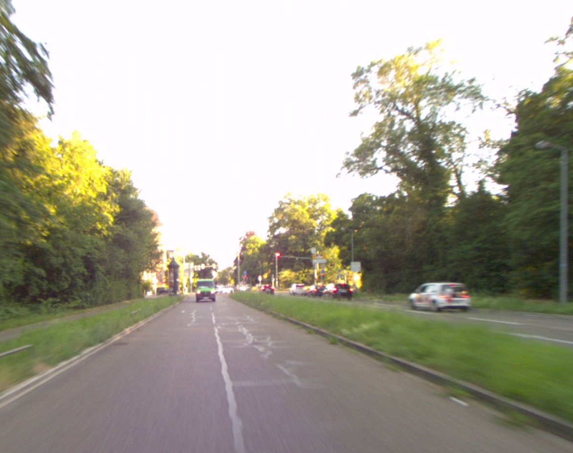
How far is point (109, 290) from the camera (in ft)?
110

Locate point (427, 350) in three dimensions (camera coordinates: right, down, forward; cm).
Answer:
(278, 256, 939)

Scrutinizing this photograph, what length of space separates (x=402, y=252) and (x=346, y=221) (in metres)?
19.6

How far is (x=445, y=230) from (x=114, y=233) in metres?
27.1

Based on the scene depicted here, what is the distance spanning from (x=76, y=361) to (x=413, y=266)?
38481 mm

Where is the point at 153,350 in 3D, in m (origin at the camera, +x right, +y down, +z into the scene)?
(-3.57, 3.27, 11.06)

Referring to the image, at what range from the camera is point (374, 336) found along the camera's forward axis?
10.3m

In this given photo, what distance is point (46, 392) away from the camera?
21.2 ft

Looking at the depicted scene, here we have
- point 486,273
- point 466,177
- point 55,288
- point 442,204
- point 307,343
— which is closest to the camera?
point 307,343

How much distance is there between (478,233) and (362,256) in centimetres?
1933

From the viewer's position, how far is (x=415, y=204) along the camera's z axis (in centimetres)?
4185

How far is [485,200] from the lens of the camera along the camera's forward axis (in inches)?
1427

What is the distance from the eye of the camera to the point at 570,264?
26294 mm

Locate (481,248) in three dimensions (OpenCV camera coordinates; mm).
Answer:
(12838, 1745, 32981)

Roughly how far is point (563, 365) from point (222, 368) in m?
5.58

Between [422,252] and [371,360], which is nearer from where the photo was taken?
[371,360]

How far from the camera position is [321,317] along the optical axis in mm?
15592

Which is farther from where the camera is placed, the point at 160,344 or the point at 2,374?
the point at 160,344

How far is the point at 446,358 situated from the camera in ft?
25.9

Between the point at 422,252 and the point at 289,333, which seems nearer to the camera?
the point at 289,333

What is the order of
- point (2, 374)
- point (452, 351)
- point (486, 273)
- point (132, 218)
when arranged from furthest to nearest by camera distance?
point (132, 218) > point (486, 273) > point (452, 351) > point (2, 374)

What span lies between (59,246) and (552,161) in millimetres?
26218

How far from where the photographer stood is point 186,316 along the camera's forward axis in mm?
22668
